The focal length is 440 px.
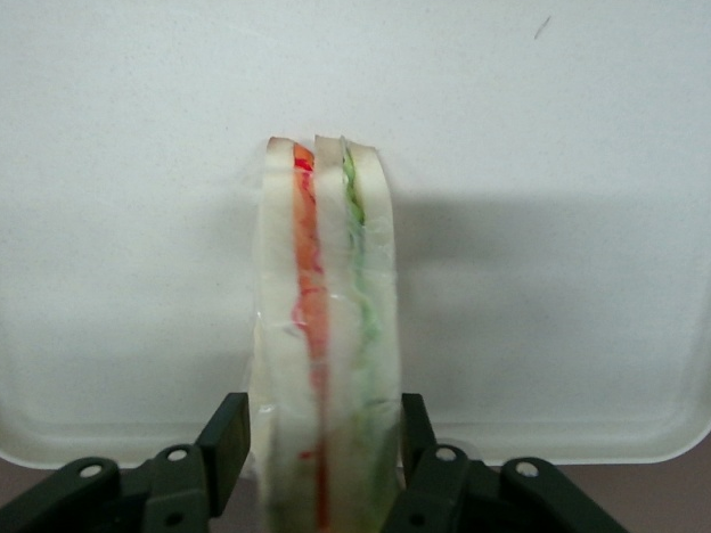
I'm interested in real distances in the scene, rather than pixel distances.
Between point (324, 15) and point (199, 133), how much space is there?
0.070 meters

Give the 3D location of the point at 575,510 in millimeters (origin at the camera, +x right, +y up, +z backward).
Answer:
(46, -51, -91)

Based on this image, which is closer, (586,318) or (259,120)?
(259,120)

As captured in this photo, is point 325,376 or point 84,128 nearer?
point 325,376

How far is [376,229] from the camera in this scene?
0.500ft

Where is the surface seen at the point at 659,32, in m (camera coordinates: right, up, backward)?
(0.126, 0.097, -0.183)

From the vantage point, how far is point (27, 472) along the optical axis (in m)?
0.235

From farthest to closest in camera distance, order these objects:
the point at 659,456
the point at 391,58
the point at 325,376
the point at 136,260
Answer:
the point at 659,456 > the point at 136,260 > the point at 391,58 > the point at 325,376

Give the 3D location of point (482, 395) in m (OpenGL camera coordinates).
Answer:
(0.066, -0.067, -0.229)

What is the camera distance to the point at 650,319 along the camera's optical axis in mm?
220

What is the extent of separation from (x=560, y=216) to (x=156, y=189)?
0.599ft

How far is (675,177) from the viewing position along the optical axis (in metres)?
0.200

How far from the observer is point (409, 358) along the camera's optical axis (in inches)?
8.70

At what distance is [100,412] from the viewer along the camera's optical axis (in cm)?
22.5

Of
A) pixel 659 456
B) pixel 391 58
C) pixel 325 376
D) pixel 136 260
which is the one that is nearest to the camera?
pixel 325 376

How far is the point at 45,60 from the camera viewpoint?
0.179 meters

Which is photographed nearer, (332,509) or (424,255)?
(332,509)

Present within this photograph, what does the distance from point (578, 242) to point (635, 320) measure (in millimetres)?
54

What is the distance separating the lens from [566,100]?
189 mm

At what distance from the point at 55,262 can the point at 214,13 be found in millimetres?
131

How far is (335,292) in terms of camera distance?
0.138 meters

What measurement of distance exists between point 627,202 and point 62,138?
25.1 cm

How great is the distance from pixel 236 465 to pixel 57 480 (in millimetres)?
51
